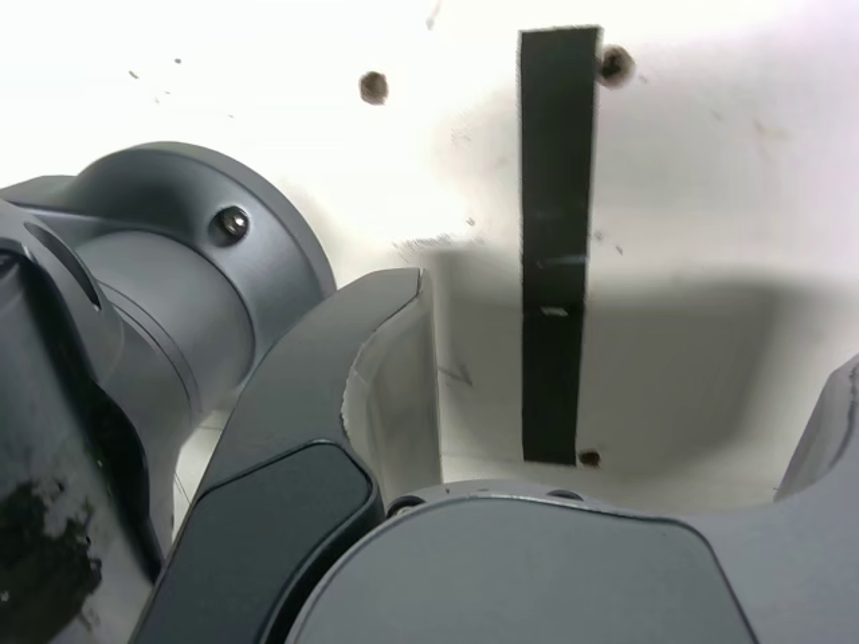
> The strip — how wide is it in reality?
0.8in
